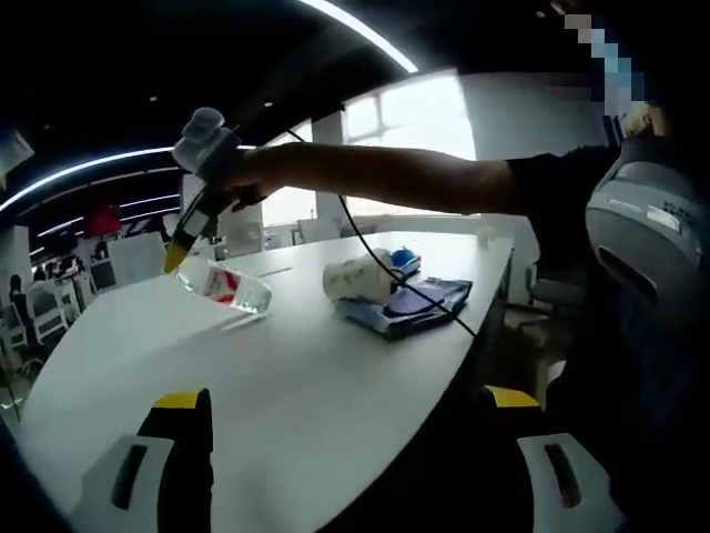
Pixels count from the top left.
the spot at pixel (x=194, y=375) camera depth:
0.20 m
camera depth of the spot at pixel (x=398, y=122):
2.40 m
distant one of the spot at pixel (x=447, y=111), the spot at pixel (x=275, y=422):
the spot at pixel (x=447, y=111)
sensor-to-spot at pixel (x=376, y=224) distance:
3.02 m
